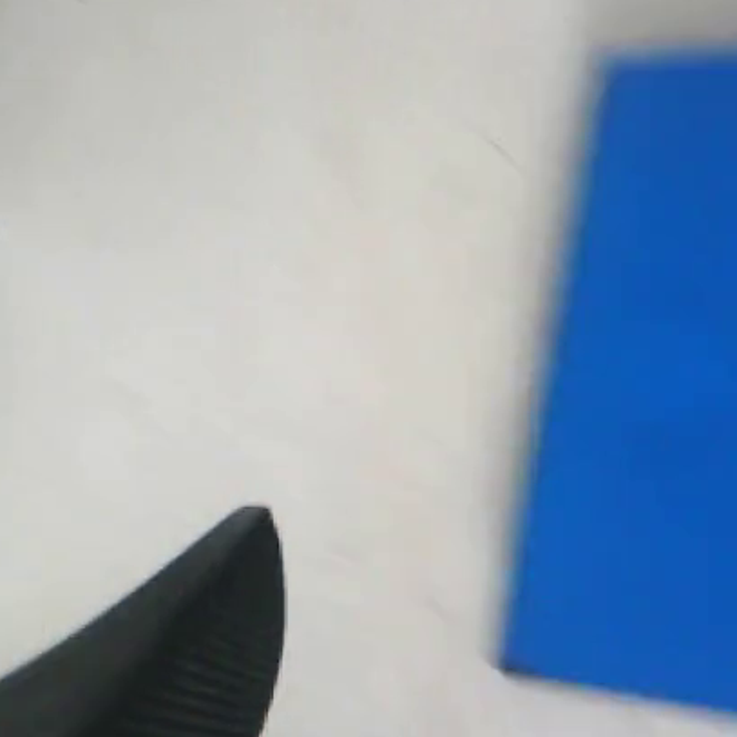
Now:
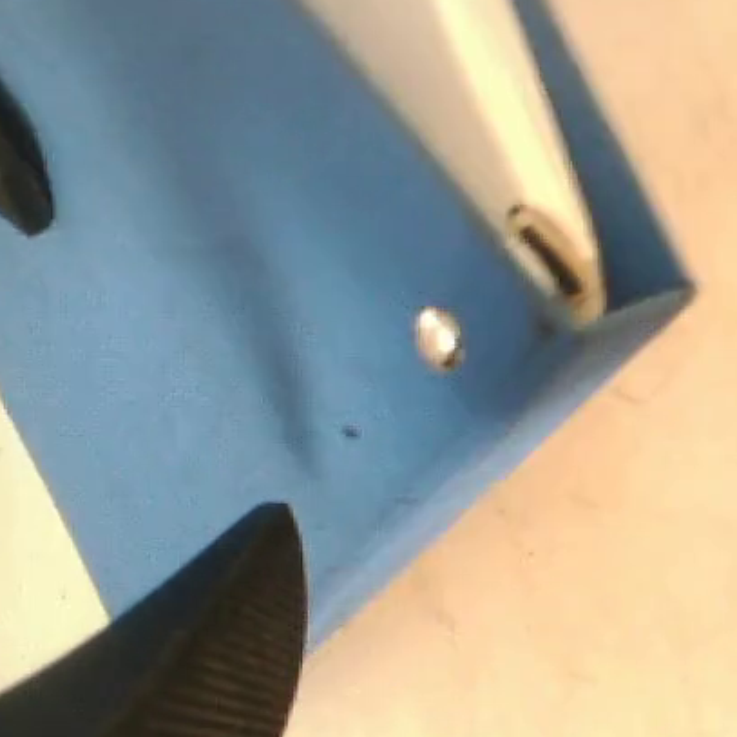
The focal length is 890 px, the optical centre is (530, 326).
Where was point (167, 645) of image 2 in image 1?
on the gripper
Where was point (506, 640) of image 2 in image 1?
[468, 631]
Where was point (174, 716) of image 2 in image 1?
on the gripper
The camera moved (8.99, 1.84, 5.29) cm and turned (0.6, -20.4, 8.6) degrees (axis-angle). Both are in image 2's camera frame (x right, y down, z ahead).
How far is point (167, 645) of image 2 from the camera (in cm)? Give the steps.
Same point in image 1: it moves with the camera, so can't triangulate
Depth ≈ 8.2 cm
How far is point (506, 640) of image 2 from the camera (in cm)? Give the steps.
Same point in image 1: (468, 631)
Lens distortion: small
Corrected for the turn = (468, 631) rotated by (-0.6, 20.4, -8.6) degrees = (842, 638)
Disparity in x = 842 − 506 = 336 px
Pixels from centre = 842 − 530 = 312 px
Depth = (focal length × move right − pixels from centre × move ahead) / disparity = (890 × 8.99 − 312 × 5.29) / 336 = (8001.1 − 1650.48) / 336 = 6350.62 / 336 = 18.9 cm
